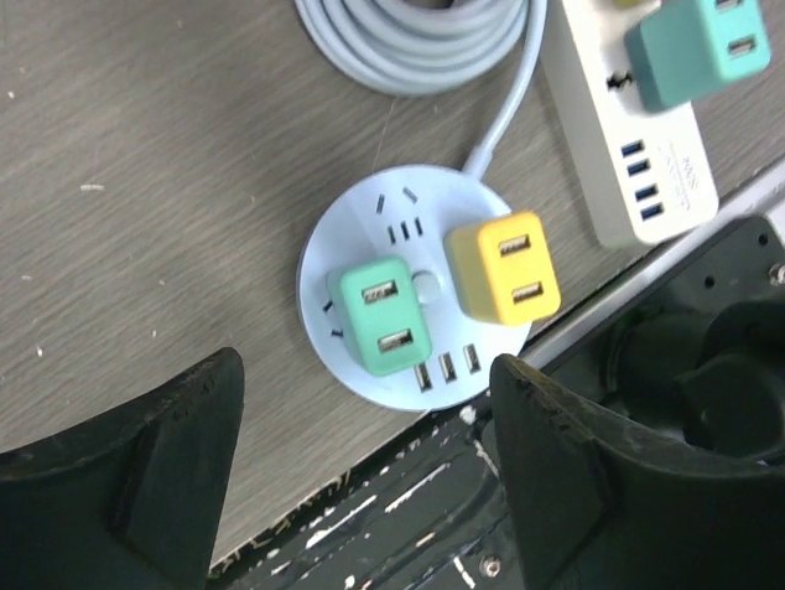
Query: Which would be the incorrect pick if the instruction was 'take the one on the left in this view', the teal cube at (386, 337) or the white power strip at (641, 164)?
Result: the white power strip
Query: If you slide a sheet of paper down over the printed photo from its top edge, which of the teal cube at (386, 337) or the white power strip at (641, 164) gets hidden first?
Result: the white power strip
Query: Does the white power strip at (641, 164) appear somewhere other than left of the photo's centre?
Result: yes
Query: In a Cartesian frame with y pointing up over the image, would subtracting the y of the teal cube at (386, 337) from the y of the white power strip at (641, 164) give a negative or positive number?
Result: positive
